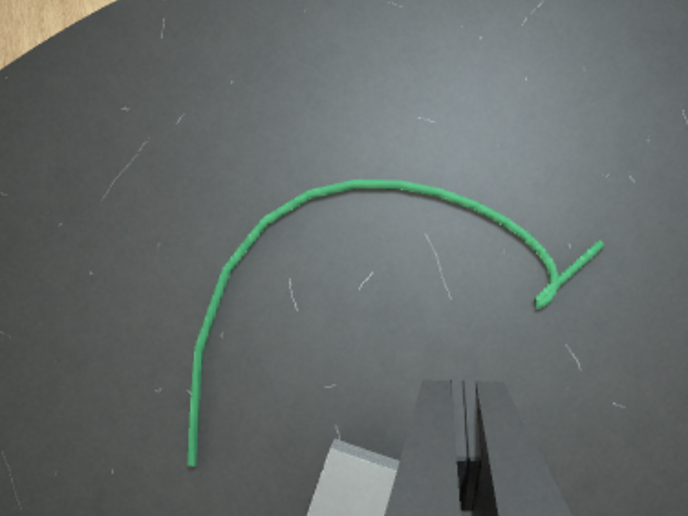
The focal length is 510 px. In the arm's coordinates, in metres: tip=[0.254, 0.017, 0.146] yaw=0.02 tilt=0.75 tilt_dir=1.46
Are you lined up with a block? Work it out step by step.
Block: at (346, 511)
Spot straight below the gripper: (415, 396)
Gap right in the image ≈ -0.024 m
Gap up in the image ≈ -0.038 m
Image right, in the arm's axes = (cos(yaw), sin(yaw)) = (cos(0.02), sin(0.02)) = (1.000, 0.020)
Image up, in the arm's axes = (-sin(yaw), cos(yaw)) = (-0.020, 1.000)
Move = gap right × image right + gap up × image up = -0.024 × (1.000, 0.020) + (-0.038) × (-0.020, 1.000) = (-0.023, -0.038) m
New position = tip + move = (0.254, 0.017) + (-0.023, -0.038) = (0.231, -0.021) m
Length of the move = √((-0.023)² + (-0.038)²) = 0.044 m
Lined up (within 0.02 m)? 0.044 ≥ 0.02, so no
